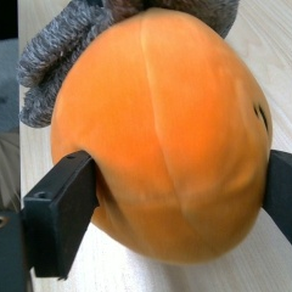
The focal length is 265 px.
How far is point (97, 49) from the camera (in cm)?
9.9
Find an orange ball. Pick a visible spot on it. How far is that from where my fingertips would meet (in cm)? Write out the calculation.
Where the fingertips would meet: at (175, 161), depth ≈ 11.2 cm
Orange ball: at (161, 130), depth ≈ 8.3 cm
Ahead = object depth − fingertip depth = 8.3 − 11.2 = -2.9 cm
Right of the fingertips ≈ -0.7 cm
Down from the fingertips ≈ -1.1 cm
Total distance = √(ahead² + right² + down²) = √((-2.9)² + (-0.7)² + (-1.1)²) = 3.2 cm
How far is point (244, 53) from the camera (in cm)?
27.1
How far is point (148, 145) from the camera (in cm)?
8.4
